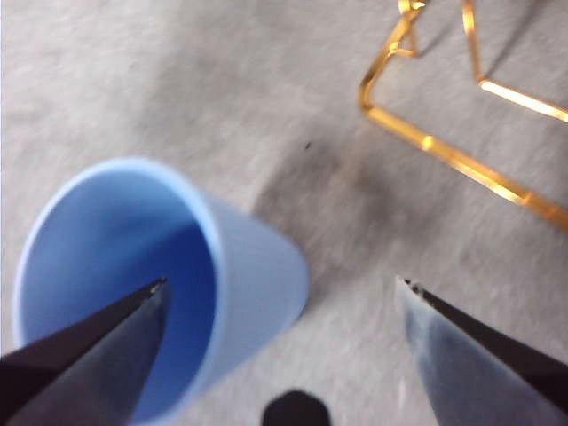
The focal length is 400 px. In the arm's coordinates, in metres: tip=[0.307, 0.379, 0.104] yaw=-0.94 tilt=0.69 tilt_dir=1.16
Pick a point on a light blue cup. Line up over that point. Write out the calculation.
Light blue cup: at (129, 224)
Going straight down, the gripper lands at: (356, 305)
Gap right in the picture ≈ -0.074 m
Gap up in the picture ≈ 0.032 m
Picture right, in the arm's axes = (cos(yaw), sin(yaw)) = (cos(-0.94), sin(-0.94)) = (0.590, -0.808)
Picture up, in the arm's axes = (-sin(yaw), cos(yaw)) = (0.808, 0.590)
Move = gap right × picture right + gap up × picture up = -0.074 × (0.590, -0.808) + 0.032 × (0.808, 0.590) = (-0.018, 0.079) m
Target = tip + move = (0.307, 0.379) + (-0.018, 0.079) = (0.289, 0.458) m
Length of the move = √((-0.018)² + 0.079²) = 0.081 m
Already lined up (within 0.02 m)? 0.081 ≥ 0.02, so no
